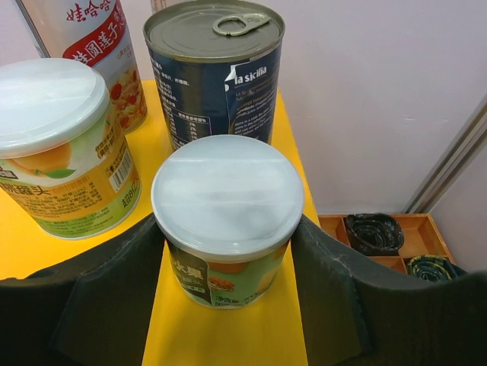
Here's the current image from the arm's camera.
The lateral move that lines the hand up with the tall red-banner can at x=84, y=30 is 10 centimeters left.
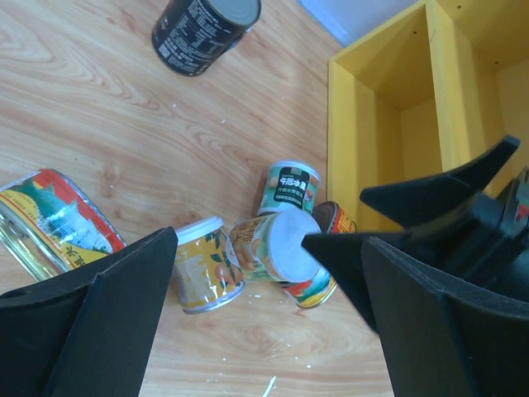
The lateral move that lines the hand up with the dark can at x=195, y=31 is 8 centimeters left.
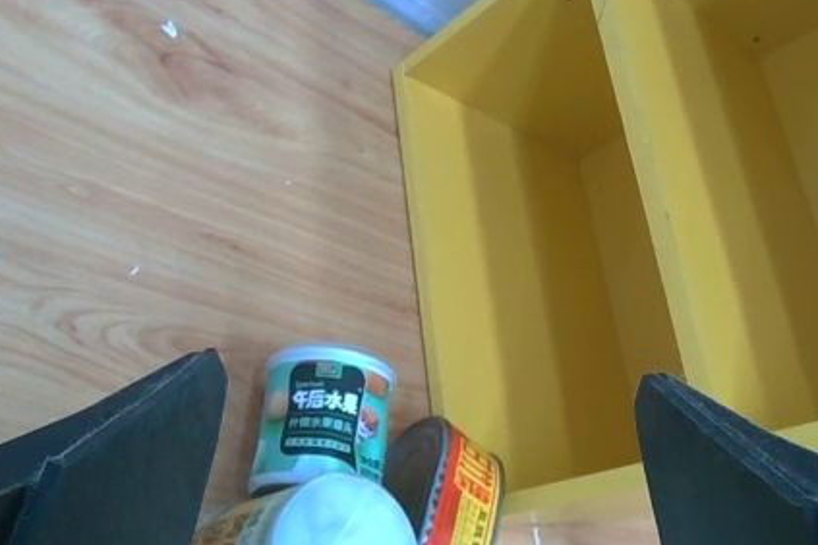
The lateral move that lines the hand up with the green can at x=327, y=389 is 5 centimeters left.
